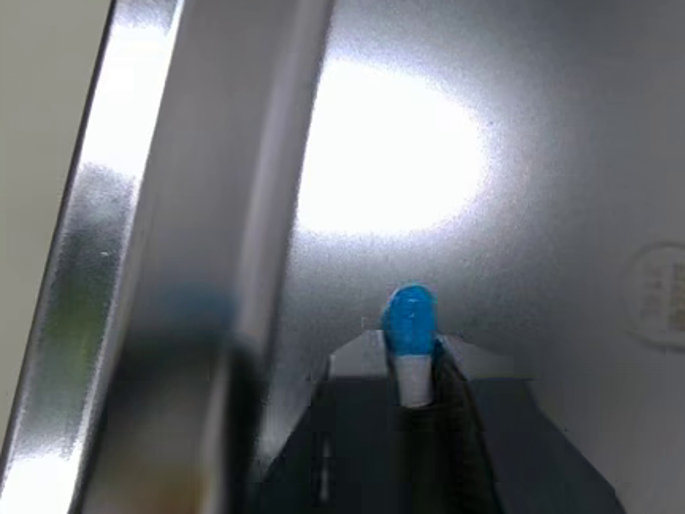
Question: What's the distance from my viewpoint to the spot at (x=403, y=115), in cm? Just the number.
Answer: 12.0

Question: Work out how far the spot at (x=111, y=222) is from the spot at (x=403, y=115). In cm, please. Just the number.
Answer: 5.7

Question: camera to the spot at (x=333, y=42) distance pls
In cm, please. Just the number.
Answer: 12.2

